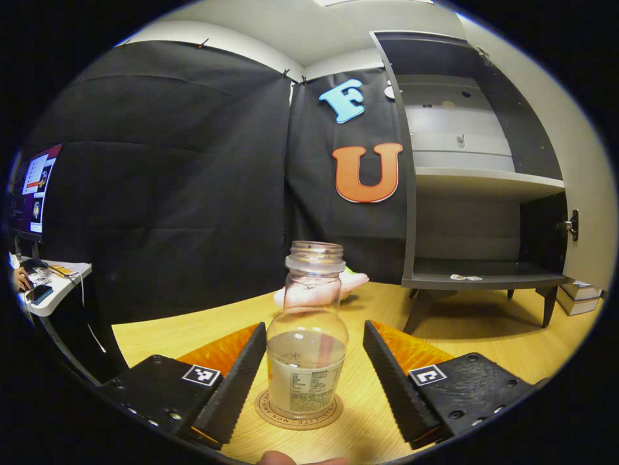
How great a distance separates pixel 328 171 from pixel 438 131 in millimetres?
547

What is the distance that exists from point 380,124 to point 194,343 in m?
1.114

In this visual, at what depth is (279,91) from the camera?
0.951 meters

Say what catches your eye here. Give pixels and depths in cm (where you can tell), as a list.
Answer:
- round coaster (271,414)
- clear uncapped bottle (306,361)
- monitor (32,187)
- small white side table (59,292)
- grey cabinet (477,181): 25.9 cm
- wooden table (490,336)

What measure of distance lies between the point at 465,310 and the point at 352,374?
1.208ft

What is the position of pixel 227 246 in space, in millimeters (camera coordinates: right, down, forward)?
(-344, 65, 811)

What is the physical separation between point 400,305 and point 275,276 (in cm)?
62.7

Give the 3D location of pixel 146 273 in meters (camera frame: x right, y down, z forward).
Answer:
(-0.608, 0.167, 0.572)

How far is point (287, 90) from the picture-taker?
99.5 centimetres

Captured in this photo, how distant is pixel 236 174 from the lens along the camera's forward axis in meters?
0.829

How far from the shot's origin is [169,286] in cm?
63.8

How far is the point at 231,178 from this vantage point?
0.813m

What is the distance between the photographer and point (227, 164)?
2.621 feet

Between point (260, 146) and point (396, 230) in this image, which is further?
point (260, 146)

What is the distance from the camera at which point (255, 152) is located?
885 millimetres

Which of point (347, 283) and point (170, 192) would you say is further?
point (170, 192)

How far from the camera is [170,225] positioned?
65.0cm

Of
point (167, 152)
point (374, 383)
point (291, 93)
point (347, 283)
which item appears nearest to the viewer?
point (374, 383)
